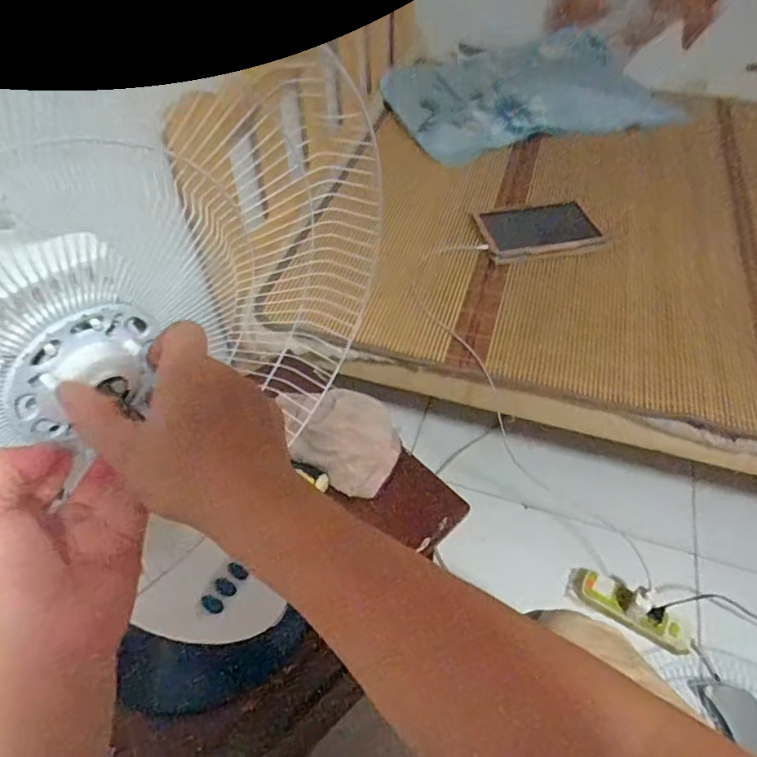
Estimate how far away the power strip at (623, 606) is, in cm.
95.6
